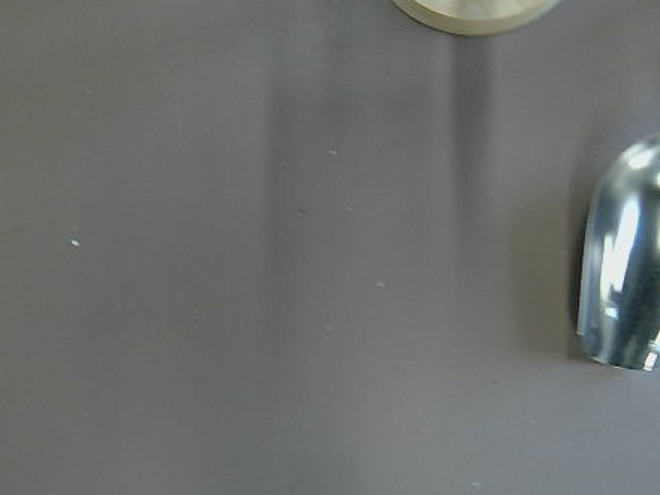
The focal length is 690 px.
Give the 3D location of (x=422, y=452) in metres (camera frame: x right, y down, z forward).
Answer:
(0.058, 0.129, 0.429)

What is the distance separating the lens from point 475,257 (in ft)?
1.454

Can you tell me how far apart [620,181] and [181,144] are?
0.277 metres

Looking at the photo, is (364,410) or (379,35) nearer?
(364,410)

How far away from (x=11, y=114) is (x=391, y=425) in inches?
12.78

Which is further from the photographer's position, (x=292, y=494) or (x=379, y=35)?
(x=379, y=35)

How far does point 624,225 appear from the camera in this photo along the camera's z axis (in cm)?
41.6

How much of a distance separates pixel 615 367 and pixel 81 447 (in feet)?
1.125

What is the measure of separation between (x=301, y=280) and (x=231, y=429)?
0.105 m

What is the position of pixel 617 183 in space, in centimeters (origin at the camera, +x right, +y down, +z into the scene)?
(17.1, -3.8, 41.0)

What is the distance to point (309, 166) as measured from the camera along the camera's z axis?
17.99 inches

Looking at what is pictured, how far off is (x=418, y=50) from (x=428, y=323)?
0.181 metres

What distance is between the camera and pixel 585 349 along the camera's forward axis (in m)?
0.420

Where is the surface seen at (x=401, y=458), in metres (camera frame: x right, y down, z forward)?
(0.045, 0.133, 0.429)

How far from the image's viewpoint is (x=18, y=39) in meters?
0.479

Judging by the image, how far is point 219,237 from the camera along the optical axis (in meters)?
0.454

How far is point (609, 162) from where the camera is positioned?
447mm

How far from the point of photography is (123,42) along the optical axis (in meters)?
0.474

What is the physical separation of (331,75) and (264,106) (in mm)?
49

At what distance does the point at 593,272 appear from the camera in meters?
0.415

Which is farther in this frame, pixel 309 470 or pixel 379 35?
pixel 379 35
